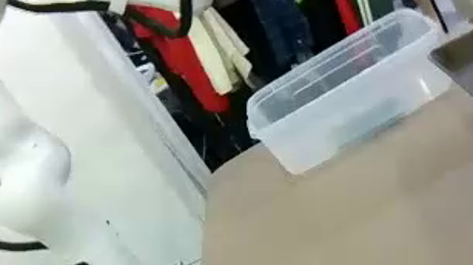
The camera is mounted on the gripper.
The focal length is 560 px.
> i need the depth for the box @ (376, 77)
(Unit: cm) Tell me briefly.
Measured from the camera, the box @ (376, 77) is 77.2 centimeters away.
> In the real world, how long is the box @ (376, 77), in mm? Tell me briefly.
The maximum extent of the box @ (376, 77) is roughly 298 millimeters.
